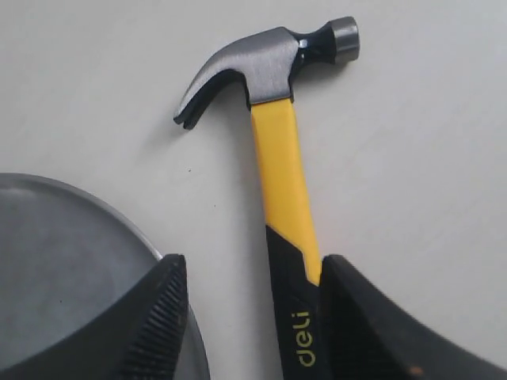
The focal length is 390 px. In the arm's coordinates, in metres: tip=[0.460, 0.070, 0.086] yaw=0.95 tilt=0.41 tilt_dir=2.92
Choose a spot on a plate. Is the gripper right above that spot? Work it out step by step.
Plate: pixel (64, 262)
Where the gripper would land: (276, 237)
Offset right in the picture ≈ -0.136 m
Offset up in the picture ≈ -0.023 m
Picture right, in the arm's axes = (cos(yaw), sin(yaw)) = (cos(0.95), sin(0.95)) = (0.582, 0.813)
Picture up, in the arm's axes = (-sin(yaw), cos(yaw)) = (-0.813, 0.582)
Move = offset right × picture right + offset up × picture up = -0.136 × (0.582, 0.813) + (-0.023) × (-0.813, 0.582) = (-0.060, -0.124) m
Target = tip + move = (0.460, 0.070) + (-0.060, -0.124) = (0.400, -0.054) m
Distance to move = √((-0.060)² + (-0.124)²) = 0.138 m
Lined up (within 0.02 m)? 0.138 ≥ 0.02, so no
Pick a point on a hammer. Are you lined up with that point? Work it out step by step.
Hammer: pixel (284, 166)
Where the gripper would land: (276, 237)
Offset right in the picture ≈ 0.003 m
Offset up in the picture ≈ 0.038 m
Picture right, in the arm's axes = (cos(yaw), sin(yaw)) = (cos(0.95), sin(0.95)) = (0.582, 0.813)
Picture up, in the arm's axes = (-sin(yaw), cos(yaw)) = (-0.813, 0.582)
Move = offset right × picture right + offset up × picture up = 0.003 × (0.582, 0.813) + 0.038 × (-0.813, 0.582) = (-0.029, 0.025) m
Target = tip + move = (0.460, 0.070) + (-0.029, 0.025) = (0.431, 0.095) m
Distance to move = √((-0.029)² + 0.025²) = 0.038 m
Lined up (within 0.02 m)? 0.038 ≥ 0.02, so no
